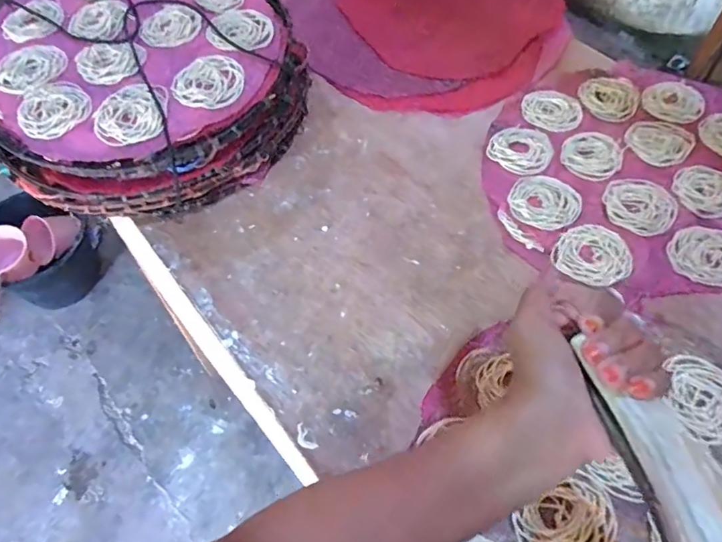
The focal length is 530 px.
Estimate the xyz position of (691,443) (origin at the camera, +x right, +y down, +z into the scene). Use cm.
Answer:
(17.4, 9.0, 29.9)

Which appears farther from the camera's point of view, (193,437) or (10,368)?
(10,368)

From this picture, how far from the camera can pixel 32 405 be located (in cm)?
148.0

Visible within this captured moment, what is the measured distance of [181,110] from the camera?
52.0 cm

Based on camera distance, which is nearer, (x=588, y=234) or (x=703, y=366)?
(x=703, y=366)

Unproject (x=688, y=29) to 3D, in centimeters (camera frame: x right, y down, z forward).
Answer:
(48.4, -36.1, 79.1)

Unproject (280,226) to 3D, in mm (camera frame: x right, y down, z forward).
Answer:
(-92, -51, 586)

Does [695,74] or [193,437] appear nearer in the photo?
[695,74]

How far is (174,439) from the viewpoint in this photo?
53.75 inches

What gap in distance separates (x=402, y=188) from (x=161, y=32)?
1.069 ft

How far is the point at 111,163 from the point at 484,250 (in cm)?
39.2

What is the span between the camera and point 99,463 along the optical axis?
4.514 ft

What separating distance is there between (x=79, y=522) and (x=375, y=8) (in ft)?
4.514

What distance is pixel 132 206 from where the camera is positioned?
1.772ft

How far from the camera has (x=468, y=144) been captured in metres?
0.641

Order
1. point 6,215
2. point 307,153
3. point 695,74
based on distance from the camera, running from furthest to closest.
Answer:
point 6,215
point 695,74
point 307,153

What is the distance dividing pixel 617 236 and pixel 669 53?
449 millimetres

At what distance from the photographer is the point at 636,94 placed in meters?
0.687

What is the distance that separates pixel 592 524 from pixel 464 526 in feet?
0.526

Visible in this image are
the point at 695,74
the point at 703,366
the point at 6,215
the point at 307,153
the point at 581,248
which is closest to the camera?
the point at 703,366

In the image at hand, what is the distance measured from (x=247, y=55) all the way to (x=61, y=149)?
0.217 metres

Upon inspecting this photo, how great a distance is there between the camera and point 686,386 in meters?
0.487

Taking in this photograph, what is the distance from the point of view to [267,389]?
0.486 metres
